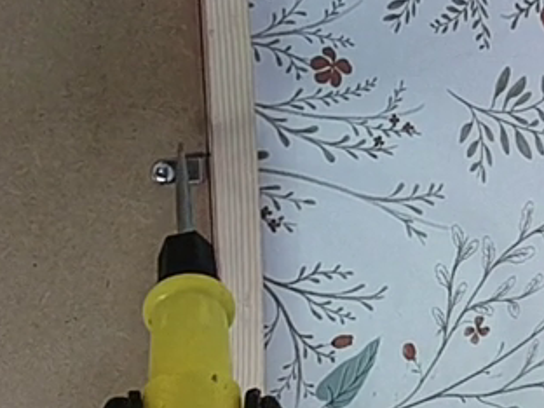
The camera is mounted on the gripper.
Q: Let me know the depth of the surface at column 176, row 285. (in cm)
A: 11.5 cm
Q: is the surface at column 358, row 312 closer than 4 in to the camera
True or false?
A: False
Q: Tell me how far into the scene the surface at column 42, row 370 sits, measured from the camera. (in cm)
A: 18.4 cm
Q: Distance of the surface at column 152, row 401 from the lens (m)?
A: 0.090 m
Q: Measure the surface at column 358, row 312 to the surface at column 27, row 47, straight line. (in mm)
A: 152 mm
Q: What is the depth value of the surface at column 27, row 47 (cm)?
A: 16.8 cm
